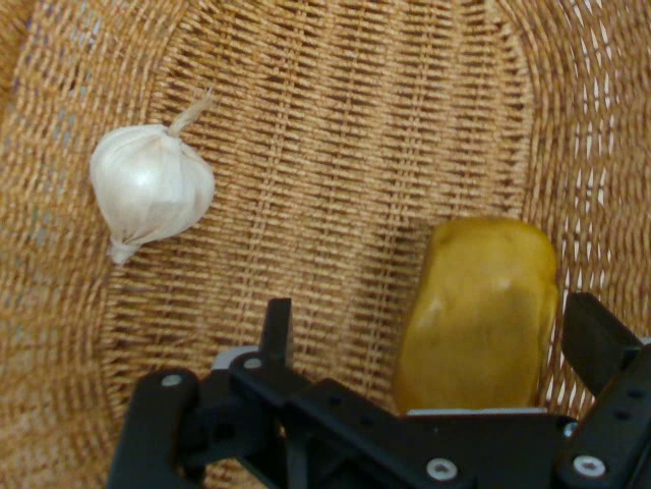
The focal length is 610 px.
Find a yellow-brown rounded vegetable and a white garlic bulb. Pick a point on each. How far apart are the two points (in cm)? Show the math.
Yellow-brown rounded vegetable: pixel (478, 317), depth: about 21.5 cm
White garlic bulb: pixel (151, 187), depth: about 23.1 cm
Gap in the image plane: about 12.7 cm
Depth gap = 23.1 - 21.5 = 1.6 cm
Distance = sqrt(gap in the image plane^2 + depth gap^2) = sqrt(12.7^2 + 1.6^2) = 12.8 cm
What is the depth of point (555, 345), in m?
0.236
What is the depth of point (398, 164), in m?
0.275
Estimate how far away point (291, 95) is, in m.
0.281
